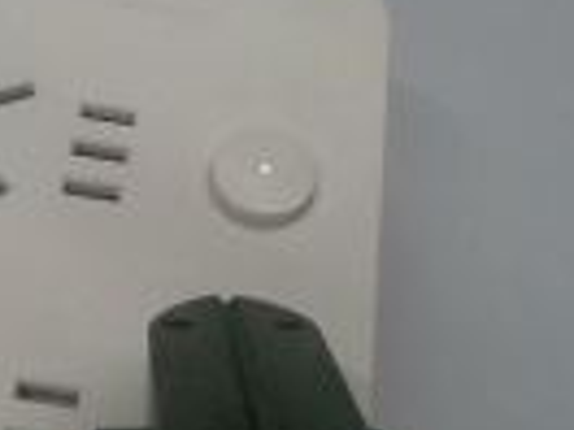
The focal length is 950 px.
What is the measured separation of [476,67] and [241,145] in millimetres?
76

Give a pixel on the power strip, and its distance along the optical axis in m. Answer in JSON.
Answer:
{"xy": [71, 236], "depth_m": 0.119}

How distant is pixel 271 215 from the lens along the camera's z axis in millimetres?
125

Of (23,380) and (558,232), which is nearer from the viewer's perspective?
(23,380)

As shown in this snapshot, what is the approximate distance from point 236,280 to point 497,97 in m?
0.087

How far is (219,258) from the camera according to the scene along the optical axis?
12.2 centimetres

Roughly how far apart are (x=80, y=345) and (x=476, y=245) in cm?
8.2

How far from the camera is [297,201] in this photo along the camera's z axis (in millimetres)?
127

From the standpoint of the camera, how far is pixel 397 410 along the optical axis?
150 millimetres

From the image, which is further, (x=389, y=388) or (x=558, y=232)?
(x=558, y=232)

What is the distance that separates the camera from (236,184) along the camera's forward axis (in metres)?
0.127

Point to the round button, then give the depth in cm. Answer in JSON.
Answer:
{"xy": [263, 175], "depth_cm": 12.8}

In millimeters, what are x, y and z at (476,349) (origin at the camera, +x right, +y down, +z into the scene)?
(30, 22, 159)

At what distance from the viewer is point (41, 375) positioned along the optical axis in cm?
10.8

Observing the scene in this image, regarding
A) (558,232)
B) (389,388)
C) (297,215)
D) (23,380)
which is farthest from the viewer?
(558,232)

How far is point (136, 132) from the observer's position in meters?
0.130

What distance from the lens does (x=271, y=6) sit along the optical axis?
147mm

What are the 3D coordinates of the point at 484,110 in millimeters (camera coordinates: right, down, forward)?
(35, -19, 186)

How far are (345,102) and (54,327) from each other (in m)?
0.054
